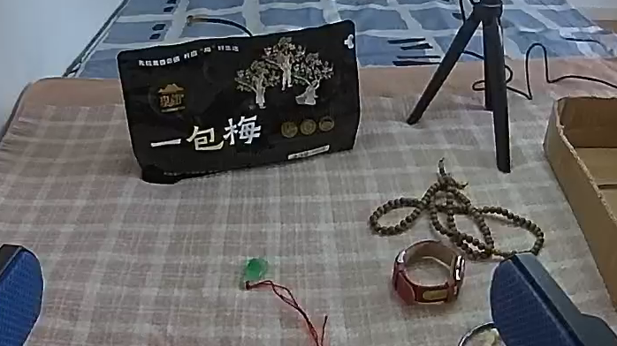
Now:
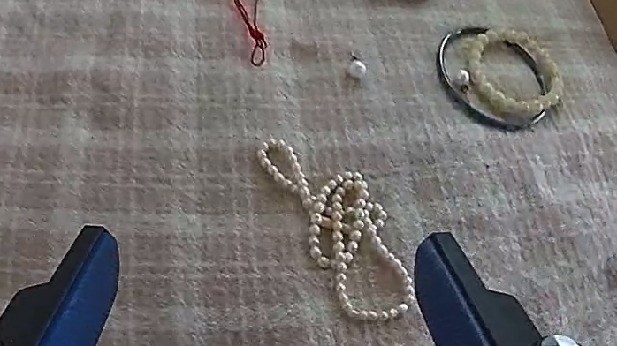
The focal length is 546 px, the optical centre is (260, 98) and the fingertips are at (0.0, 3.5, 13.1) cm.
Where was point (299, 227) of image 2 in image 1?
out of view
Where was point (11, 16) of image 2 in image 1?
[148, 336]
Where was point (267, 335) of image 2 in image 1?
out of view
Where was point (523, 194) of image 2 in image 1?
out of view
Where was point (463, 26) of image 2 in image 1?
[481, 324]
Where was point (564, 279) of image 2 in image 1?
out of view
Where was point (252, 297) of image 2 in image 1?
out of view
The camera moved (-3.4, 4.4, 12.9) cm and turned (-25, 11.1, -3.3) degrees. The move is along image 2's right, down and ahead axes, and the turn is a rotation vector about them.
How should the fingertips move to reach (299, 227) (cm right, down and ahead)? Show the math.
Match in image 1: out of view, so can't triangulate
Depth by eye ≈ 21.9 cm
Right of the camera = (x − centre x) × depth ÷ focal length = (299 − 260) × 21.9 ÷ 546 = 1.6 cm
Down from the camera = (y − centre y) × depth ÷ focal length = (227 − 98) × 21.9 ÷ 546 = 5.2 cm
From the fingertips = (right, down, depth) − fingertips = (1.6, 5.2, 21.9) − (0.0, 3.5, 13.1) = (1.6, 1.7, 8.8) cm
Between the fingers? no
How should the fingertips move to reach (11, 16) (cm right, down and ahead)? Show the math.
Match in image 1: (148, 336)
Lens distortion: too large to triangulate
Depth by eye ≈ 26.5 cm
Right of the camera ≈ -13.2 cm
Down from the camera ≈ -4.3 cm
From the fingertips = (right, down, depth) − fingertips = (-13.2, -4.3, 26.5) − (0.0, 3.5, 13.1) = (-13.2, -7.8, 13.4) cm
Between the fingers? no
